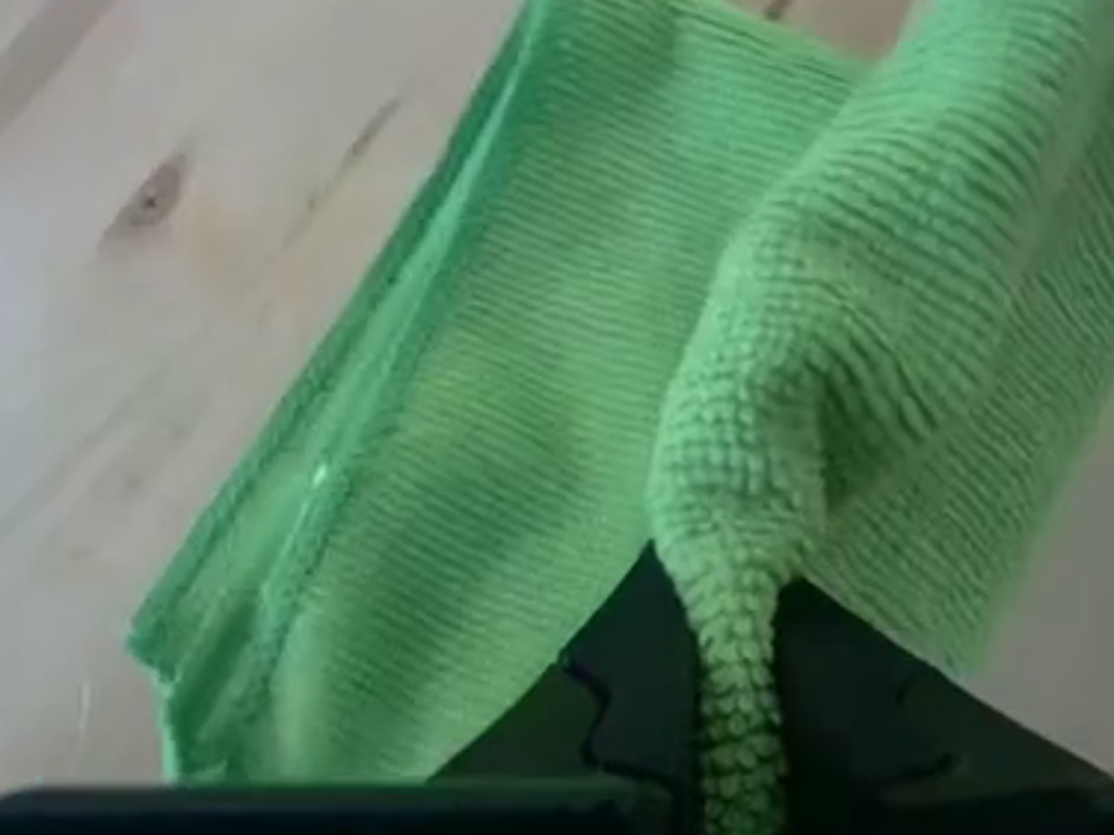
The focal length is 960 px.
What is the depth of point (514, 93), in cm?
16.7
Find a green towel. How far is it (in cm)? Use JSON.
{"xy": [736, 330], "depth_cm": 9.9}
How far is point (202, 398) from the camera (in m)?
0.16
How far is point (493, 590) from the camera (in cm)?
14.0
